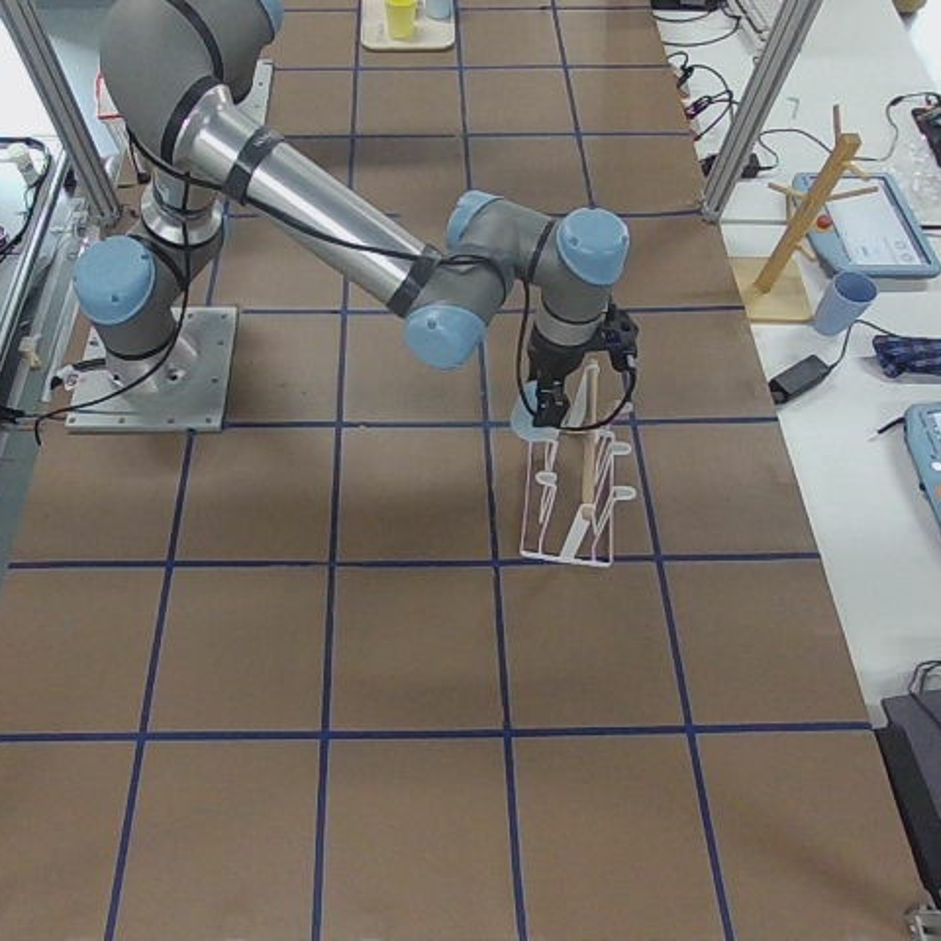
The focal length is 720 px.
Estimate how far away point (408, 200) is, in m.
1.438
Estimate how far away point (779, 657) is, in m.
0.986
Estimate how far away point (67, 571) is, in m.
1.055
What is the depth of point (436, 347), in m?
0.744
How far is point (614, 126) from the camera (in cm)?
155.0
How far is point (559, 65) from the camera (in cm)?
165.0
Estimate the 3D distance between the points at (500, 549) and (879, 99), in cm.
152.9
